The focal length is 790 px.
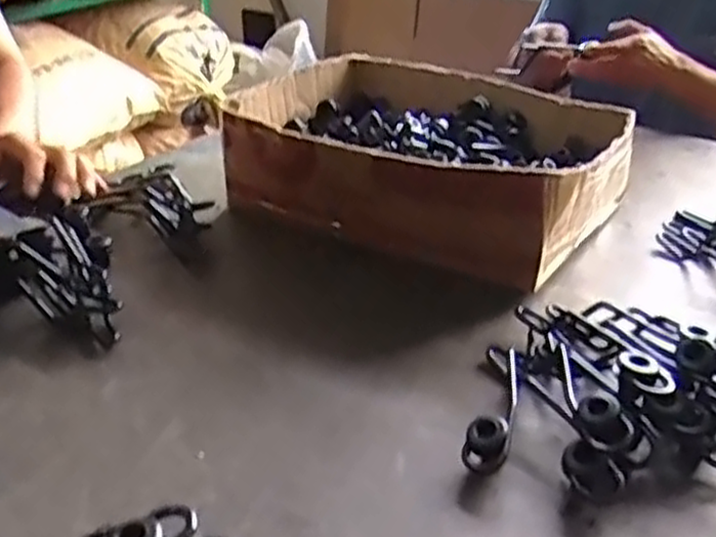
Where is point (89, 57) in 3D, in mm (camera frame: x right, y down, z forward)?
(-697, -548, 2106)

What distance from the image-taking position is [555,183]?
0.749 m

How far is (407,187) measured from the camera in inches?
31.27

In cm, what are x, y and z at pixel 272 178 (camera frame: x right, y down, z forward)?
(-9.5, -10.1, 90.0)

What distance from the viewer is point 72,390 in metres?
0.701

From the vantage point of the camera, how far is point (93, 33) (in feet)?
7.464

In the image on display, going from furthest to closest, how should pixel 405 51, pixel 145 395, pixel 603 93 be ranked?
pixel 405 51 → pixel 603 93 → pixel 145 395

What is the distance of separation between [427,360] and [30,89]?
659 mm

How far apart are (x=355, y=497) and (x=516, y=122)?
62.1 centimetres

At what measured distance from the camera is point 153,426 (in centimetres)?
65.4

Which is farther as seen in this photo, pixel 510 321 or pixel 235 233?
pixel 235 233

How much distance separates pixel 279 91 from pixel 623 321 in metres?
0.554

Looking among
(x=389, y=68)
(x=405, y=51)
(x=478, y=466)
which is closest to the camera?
(x=478, y=466)

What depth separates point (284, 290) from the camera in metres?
0.839

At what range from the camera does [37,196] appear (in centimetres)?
82.3

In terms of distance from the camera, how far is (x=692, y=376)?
0.600m

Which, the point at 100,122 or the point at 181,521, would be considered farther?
the point at 100,122

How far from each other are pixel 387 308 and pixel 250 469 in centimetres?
27.5

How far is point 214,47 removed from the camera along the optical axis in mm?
2349

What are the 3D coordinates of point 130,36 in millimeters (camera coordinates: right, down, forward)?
(-646, -660, 2295)

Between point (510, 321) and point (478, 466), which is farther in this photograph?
point (510, 321)

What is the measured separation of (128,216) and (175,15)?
158.5 centimetres

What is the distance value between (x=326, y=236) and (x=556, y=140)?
38.9 cm
